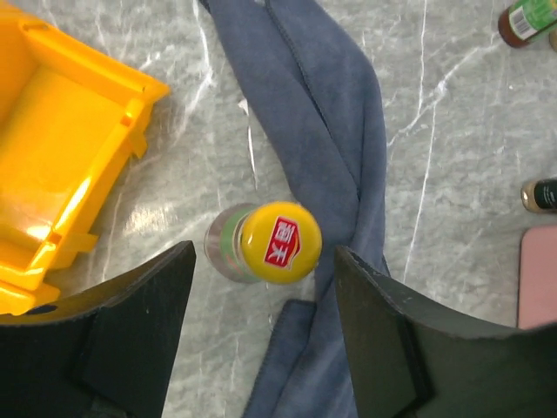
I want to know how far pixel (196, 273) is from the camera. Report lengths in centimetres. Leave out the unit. 30.5
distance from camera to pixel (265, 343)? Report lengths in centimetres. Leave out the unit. 31.3
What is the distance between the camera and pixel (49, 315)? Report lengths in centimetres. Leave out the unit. 7.0
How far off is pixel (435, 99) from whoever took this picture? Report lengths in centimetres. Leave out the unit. 38.6
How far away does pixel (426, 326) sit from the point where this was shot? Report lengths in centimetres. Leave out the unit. 6.4
